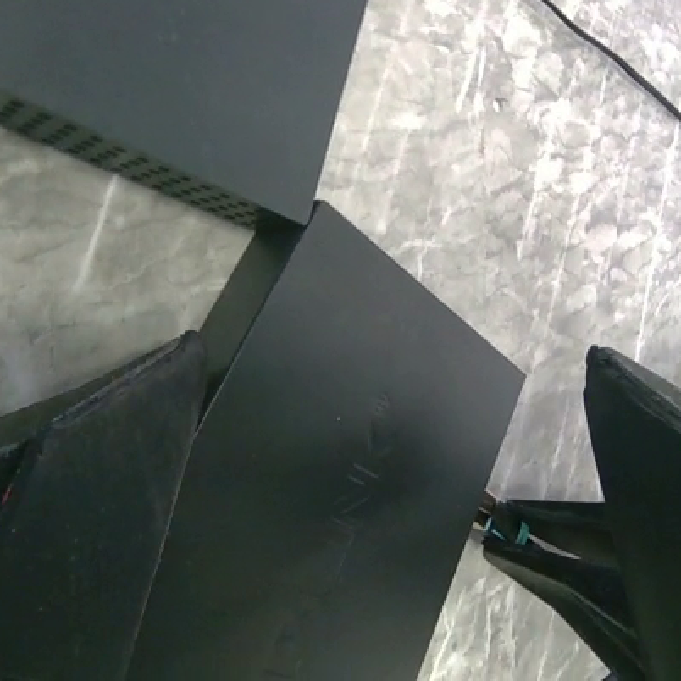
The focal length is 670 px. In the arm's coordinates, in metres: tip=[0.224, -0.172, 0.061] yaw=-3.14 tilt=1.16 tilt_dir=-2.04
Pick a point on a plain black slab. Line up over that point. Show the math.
Plain black slab: pixel (344, 451)
Where the gripper would land: (323, 353)
Error right in the image ~ 0.009 m
Error up in the image ~ -0.026 m
Image right, in the arm's axes = (cos(yaw), sin(yaw)) = (cos(-3.14), sin(-3.14)) = (-1.000, -0.002)
Image up, in the arm's axes = (-sin(yaw), cos(yaw)) = (0.002, -1.000)
Move = error right * image right + error up * image up = 0.009 * (-1.000, -0.002) + (-0.026) * (0.002, -1.000) = (-0.009, 0.026) m
Target = tip + move = (0.224, -0.172) + (-0.009, 0.026) = (0.215, -0.146) m
Length of the move = sqrt((-0.009)**2 + 0.026**2) = 0.028 m
Lined up before the move (within 0.02 m)? 0.028 >= 0.02, so no
